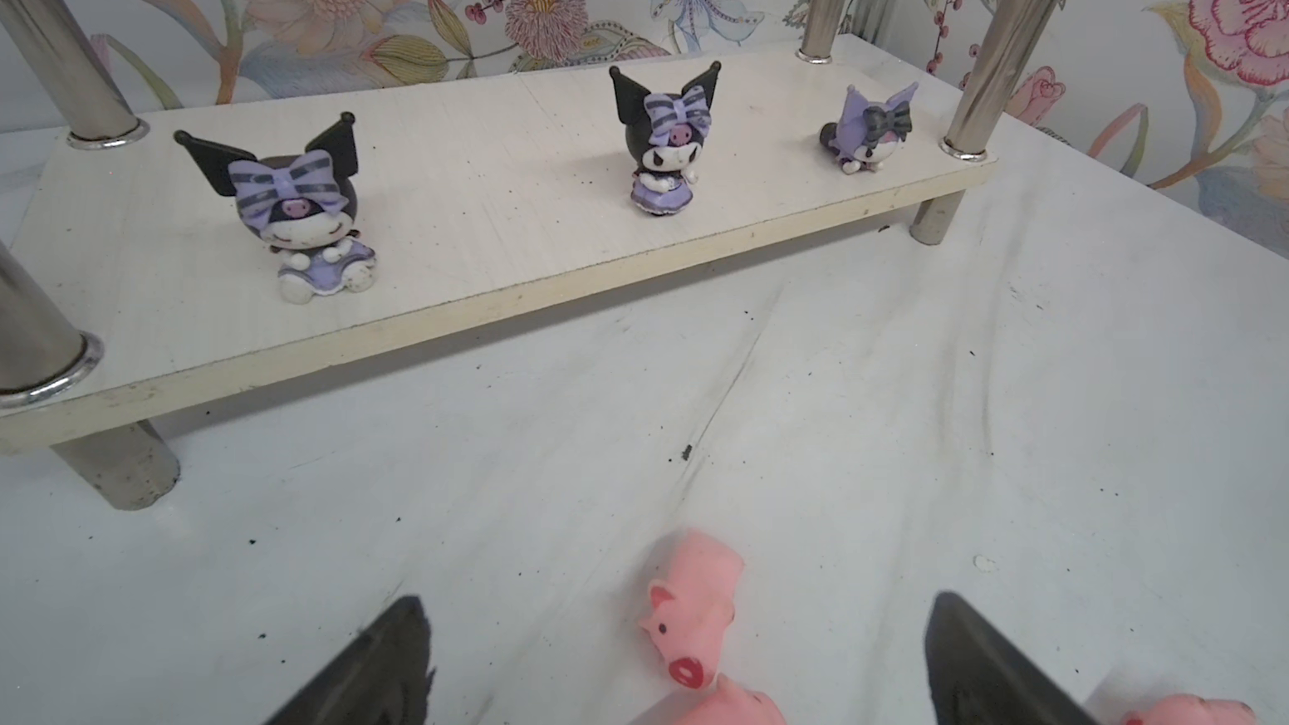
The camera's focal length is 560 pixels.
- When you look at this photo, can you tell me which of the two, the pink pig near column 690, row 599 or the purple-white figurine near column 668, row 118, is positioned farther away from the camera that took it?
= purple-white figurine
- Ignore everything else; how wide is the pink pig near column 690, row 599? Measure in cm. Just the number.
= 2.9
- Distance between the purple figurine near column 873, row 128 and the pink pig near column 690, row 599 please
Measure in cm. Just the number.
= 24.0
